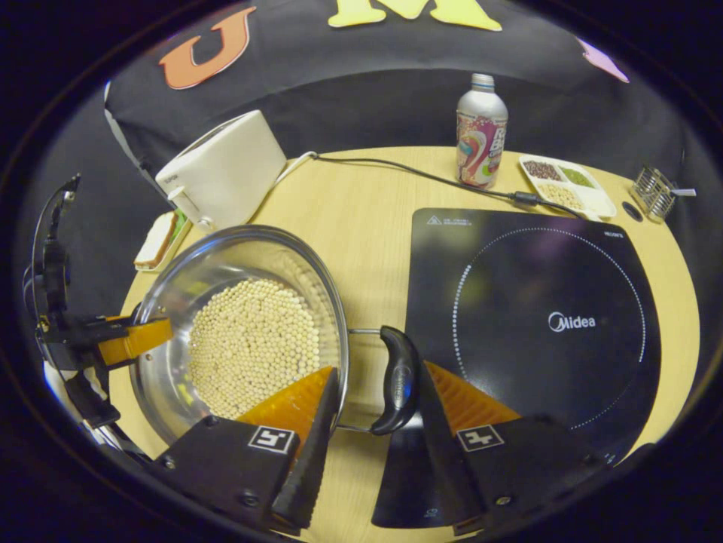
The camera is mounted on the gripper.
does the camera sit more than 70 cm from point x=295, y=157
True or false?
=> False
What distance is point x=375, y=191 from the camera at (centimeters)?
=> Approximately 34.5 cm
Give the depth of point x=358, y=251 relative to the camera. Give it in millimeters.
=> Approximately 281 mm
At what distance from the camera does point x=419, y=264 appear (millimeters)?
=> Approximately 212 mm
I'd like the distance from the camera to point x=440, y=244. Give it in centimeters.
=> Approximately 21.7 cm
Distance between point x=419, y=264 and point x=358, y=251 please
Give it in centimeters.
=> Approximately 9.1 cm
